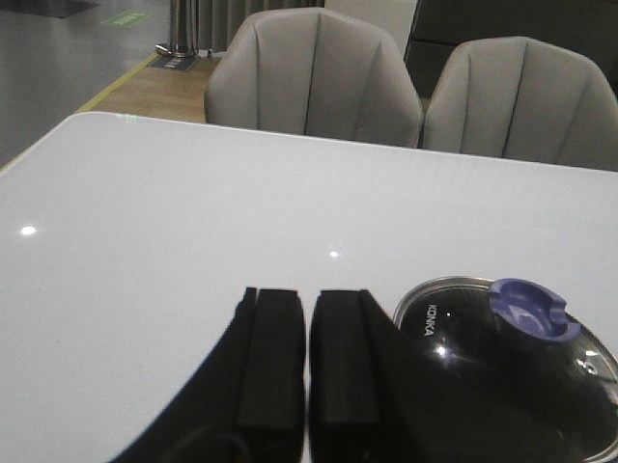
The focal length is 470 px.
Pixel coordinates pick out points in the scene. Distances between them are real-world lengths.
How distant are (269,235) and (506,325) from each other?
34.2 cm

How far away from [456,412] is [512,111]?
3.984ft

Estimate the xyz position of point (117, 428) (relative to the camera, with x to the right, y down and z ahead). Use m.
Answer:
(-0.145, 0.165, 0.361)

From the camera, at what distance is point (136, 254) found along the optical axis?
53.9 centimetres

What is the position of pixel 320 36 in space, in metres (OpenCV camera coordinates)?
(0.023, -0.398, 1.088)

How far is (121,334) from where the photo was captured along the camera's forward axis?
43.9 cm

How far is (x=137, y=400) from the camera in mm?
384

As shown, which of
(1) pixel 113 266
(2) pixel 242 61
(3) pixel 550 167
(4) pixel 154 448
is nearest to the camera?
(4) pixel 154 448

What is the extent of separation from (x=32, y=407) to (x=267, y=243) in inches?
11.65

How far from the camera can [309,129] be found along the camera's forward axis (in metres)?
1.137

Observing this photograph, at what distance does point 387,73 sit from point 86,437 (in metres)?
0.909

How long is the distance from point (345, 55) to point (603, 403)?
0.903 metres

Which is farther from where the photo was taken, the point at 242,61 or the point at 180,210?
the point at 242,61

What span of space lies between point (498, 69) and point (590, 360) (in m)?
0.919

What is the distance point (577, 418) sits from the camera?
30.9cm

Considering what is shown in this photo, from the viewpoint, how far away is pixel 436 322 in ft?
1.225

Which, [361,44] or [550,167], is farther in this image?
[361,44]

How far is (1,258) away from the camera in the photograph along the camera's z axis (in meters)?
0.504

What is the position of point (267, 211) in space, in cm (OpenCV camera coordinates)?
(-5.8, 0.2, 65.2)

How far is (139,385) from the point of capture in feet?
1.299

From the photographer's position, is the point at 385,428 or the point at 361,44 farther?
the point at 361,44

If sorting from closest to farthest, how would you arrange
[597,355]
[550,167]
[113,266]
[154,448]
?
1. [154,448]
2. [597,355]
3. [113,266]
4. [550,167]

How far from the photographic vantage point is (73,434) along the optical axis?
35.3 cm
